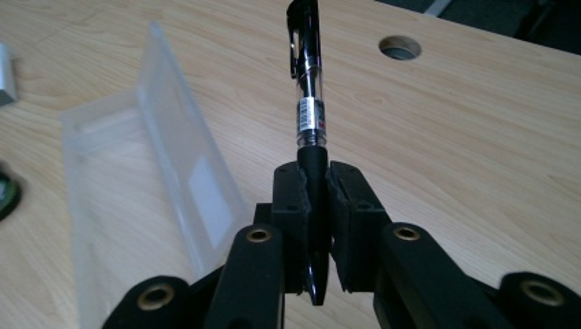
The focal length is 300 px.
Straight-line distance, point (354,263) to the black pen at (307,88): 6.4 cm.
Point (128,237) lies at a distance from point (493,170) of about 30.2 cm.
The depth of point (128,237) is 22.7 cm.
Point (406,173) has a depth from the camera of 25.2 cm.
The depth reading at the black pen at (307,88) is 11.0 cm.
